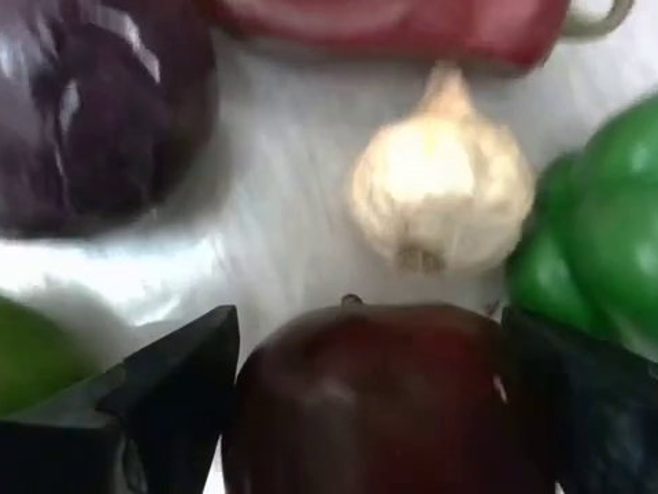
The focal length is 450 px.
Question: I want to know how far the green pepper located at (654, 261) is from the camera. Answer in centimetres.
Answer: 9

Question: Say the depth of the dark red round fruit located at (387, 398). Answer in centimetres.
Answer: 7

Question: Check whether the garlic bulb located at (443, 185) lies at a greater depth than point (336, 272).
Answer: nope

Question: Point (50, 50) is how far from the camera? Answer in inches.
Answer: 3

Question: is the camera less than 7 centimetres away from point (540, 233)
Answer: nope

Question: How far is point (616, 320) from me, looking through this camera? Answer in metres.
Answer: 0.09

